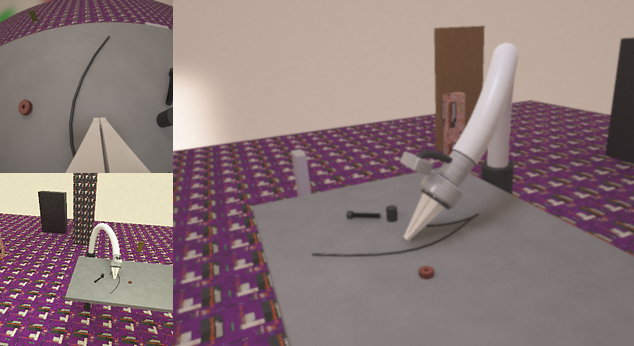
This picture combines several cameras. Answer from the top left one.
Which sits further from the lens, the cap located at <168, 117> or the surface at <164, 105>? The surface at <164, 105>
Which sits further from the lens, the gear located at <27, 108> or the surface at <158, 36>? The surface at <158, 36>
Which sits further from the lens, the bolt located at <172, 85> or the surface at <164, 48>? The surface at <164, 48>
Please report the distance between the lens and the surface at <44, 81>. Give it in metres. Roughly 0.174 metres
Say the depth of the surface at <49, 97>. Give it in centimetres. Roughly 15.8 centimetres
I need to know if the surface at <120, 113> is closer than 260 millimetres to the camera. Yes
